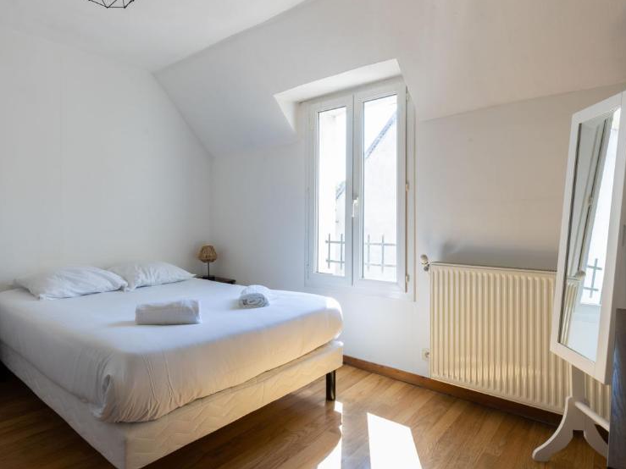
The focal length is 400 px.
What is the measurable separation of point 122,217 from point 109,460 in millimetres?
2405

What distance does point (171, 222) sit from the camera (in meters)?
3.98

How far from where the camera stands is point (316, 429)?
2329 mm

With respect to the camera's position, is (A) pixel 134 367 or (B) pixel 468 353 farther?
(B) pixel 468 353

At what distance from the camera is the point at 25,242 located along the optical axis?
2897 mm

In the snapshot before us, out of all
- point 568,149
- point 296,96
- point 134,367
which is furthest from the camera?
point 296,96

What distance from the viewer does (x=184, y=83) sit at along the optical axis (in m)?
3.67

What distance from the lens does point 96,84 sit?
3.29 m

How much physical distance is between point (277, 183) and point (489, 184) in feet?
6.09

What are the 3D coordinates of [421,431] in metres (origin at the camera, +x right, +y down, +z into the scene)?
(0.59, 1.10, 2.38)

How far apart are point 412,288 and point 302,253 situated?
1.05 m

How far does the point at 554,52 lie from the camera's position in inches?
90.1

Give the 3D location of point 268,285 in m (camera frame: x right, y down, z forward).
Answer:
(-0.44, 0.50, 3.94)

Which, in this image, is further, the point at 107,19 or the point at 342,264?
the point at 342,264

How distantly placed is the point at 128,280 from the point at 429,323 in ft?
7.53

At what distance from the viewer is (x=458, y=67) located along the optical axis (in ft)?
8.38

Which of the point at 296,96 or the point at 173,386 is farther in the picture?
the point at 296,96

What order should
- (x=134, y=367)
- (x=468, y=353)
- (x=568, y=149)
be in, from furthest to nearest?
(x=468, y=353) → (x=568, y=149) → (x=134, y=367)

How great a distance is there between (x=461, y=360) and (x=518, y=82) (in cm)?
172

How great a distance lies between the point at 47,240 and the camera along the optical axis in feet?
9.90

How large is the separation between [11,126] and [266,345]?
257 centimetres

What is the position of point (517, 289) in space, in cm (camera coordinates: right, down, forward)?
(115, 31, 247)

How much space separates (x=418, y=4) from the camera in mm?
2352
